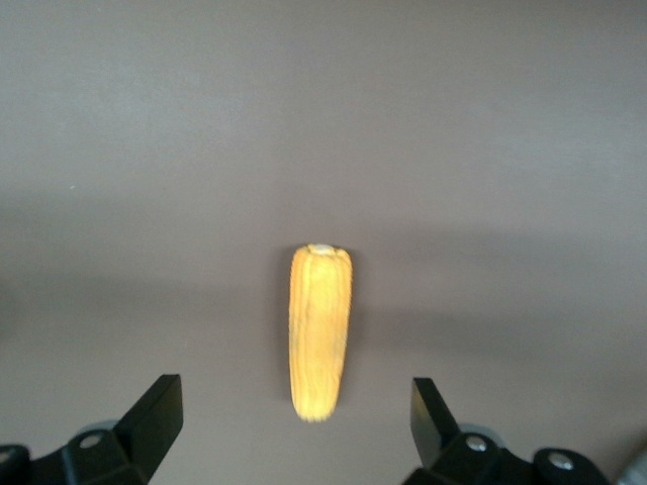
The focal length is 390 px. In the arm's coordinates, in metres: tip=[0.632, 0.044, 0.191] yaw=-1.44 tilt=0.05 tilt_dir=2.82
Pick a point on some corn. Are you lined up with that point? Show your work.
Corn: at (321, 268)
Where the gripper would land: (314, 289)
Error right in the image ≈ 0.005 m
Error up in the image ≈ 0.017 m
Image right, in the arm's axes = (cos(yaw), sin(yaw)) = (cos(-1.44), sin(-1.44)) = (0.130, -0.991)
Image up, in the arm's axes = (-sin(yaw), cos(yaw)) = (0.991, 0.130)
Move = error right × image right + error up × image up = 0.005 × (0.130, -0.991) + 0.017 × (0.991, 0.130) = (0.017, -0.003) m
Goal = tip + move = (0.632, 0.044) + (0.017, -0.003) = (0.649, 0.041) m
Length of the move = √(0.017² + (-0.003)²) = 0.017 m
Lined up (within 0.02 m)? 0.017 < 0.02, so yes
